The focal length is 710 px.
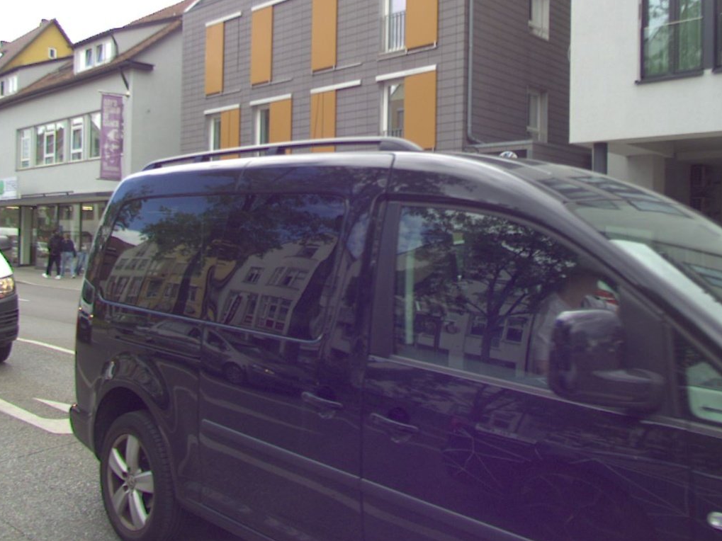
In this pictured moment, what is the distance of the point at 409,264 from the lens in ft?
7.76

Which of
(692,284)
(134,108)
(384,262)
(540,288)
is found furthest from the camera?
(134,108)

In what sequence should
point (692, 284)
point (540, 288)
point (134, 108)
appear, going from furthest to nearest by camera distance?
1. point (134, 108)
2. point (540, 288)
3. point (692, 284)

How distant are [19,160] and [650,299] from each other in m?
36.3

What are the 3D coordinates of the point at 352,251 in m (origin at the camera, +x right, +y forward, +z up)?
(-0.03, 2.39, 0.06)

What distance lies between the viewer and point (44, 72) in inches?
1388

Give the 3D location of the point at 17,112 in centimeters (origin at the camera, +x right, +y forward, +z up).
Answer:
(-1658, 3368, 741)

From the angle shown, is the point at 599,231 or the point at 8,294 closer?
the point at 599,231

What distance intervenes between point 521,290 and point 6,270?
670 centimetres

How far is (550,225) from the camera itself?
6.59 feet

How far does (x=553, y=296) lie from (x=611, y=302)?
0.22m

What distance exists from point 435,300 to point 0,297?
220 inches

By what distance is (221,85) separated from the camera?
72.2ft

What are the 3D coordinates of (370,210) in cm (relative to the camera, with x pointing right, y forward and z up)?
(3, 240, 20)

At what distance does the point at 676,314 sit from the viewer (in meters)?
3.08

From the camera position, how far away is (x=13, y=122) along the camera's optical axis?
34.0m

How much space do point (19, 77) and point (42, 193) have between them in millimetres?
6908

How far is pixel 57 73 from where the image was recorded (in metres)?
32.2

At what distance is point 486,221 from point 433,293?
1.44 m

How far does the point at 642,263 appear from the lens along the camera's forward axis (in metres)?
1.79

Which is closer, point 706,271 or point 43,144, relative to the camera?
point 706,271

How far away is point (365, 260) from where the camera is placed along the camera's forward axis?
236 cm

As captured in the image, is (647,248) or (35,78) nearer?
(647,248)
